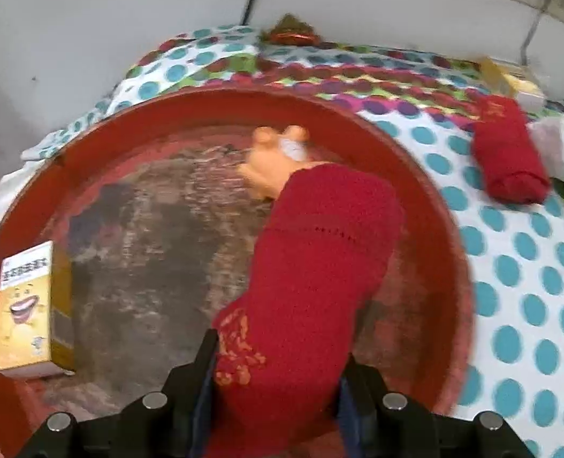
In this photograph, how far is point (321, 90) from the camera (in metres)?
0.302

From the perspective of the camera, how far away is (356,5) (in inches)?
12.83

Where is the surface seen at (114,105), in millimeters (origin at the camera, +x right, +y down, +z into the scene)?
(-184, -141, 314)

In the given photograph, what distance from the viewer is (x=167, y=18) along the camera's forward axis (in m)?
0.369

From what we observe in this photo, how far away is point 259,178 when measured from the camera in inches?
7.57

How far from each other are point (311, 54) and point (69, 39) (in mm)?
401

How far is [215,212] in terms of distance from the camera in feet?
0.732

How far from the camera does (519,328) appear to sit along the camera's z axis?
0.162 meters

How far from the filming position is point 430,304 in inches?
6.63

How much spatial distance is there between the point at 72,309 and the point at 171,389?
15.6 cm

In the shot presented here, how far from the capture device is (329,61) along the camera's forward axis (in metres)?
0.336

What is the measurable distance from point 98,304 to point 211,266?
8.1 centimetres

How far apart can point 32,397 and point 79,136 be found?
0.682ft

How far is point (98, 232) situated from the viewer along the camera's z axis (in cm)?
22.0

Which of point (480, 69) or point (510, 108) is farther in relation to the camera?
point (480, 69)

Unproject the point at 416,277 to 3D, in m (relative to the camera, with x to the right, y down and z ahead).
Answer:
(0.081, 0.029, 0.185)

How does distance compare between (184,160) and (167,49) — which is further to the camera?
(167,49)

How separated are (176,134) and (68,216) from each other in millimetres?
117

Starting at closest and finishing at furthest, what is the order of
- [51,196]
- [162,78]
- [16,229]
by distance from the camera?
[16,229]
[51,196]
[162,78]

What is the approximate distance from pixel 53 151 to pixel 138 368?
0.537 metres

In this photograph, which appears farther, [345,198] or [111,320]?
[111,320]

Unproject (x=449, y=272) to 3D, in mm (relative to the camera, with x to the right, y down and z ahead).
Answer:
(87, 21, 154)

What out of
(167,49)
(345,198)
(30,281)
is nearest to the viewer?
(345,198)
